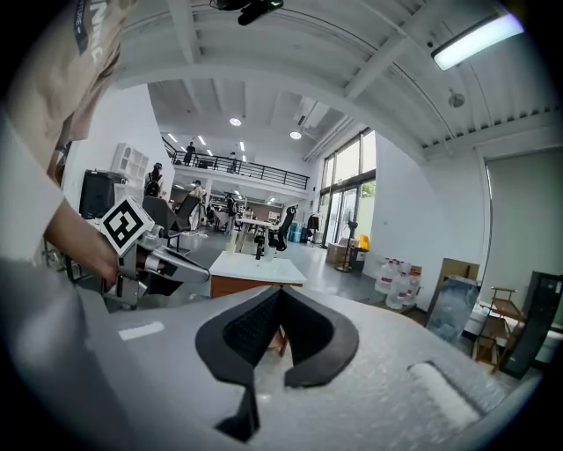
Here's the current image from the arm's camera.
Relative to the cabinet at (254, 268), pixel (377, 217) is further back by 1.84 m.
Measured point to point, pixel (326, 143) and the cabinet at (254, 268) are 5.92 m apart.
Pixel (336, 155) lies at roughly 5.24 m from the camera.
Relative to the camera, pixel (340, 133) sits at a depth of 4.26 m.
